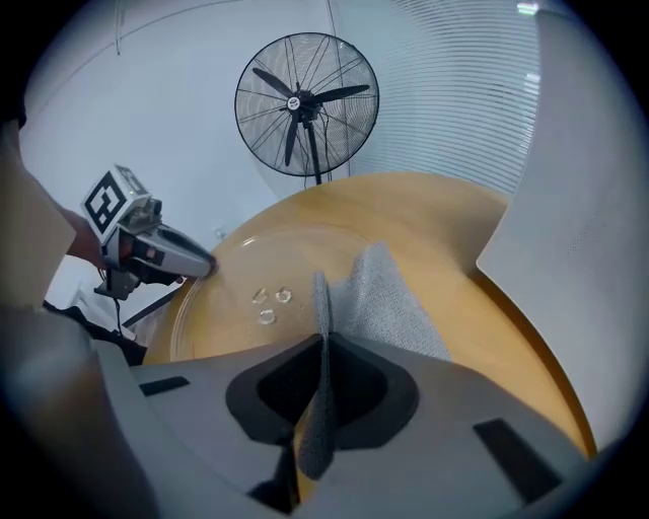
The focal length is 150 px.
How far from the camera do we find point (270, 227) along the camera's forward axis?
0.872ft

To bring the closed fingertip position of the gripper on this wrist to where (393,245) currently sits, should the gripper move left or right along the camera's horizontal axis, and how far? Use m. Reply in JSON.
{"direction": "right", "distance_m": 0.096}

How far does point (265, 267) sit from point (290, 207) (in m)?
0.183

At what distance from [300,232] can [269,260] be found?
64mm

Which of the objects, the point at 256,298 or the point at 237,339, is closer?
the point at 237,339

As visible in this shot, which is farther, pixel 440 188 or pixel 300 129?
pixel 300 129

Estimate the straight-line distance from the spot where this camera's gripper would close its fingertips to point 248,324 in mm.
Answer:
75

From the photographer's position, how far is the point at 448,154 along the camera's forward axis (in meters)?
0.494

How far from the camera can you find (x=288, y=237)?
0.220 m

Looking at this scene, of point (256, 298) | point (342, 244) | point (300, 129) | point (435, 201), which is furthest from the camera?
point (300, 129)

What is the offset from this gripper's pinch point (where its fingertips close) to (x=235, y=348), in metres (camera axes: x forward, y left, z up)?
(0.015, 0.079, -0.033)

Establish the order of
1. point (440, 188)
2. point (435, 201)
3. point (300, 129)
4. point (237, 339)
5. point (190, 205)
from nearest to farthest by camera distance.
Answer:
point (237, 339)
point (435, 201)
point (440, 188)
point (300, 129)
point (190, 205)

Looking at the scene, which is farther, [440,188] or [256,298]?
[440,188]

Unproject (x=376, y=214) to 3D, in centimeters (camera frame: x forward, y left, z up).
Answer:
(25.5, -8.9, 7.7)

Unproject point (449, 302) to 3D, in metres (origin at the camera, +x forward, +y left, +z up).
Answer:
(0.123, -0.121, -0.043)

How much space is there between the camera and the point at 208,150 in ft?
2.416

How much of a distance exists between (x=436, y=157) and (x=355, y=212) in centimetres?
67.2

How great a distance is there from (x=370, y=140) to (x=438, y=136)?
44.1 centimetres

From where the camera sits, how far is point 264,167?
981 millimetres

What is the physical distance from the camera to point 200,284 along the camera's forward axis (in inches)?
6.89

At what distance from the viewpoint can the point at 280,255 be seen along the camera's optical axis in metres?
0.193

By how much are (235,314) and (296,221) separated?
0.601 ft

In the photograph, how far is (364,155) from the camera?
914 mm

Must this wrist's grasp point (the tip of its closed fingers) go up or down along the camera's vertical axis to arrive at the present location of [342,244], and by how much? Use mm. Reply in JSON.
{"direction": "up", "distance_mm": 70}

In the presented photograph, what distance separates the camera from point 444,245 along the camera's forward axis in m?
0.179

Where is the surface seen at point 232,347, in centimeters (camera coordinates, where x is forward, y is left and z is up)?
(12.2, 9.0, -8.6)
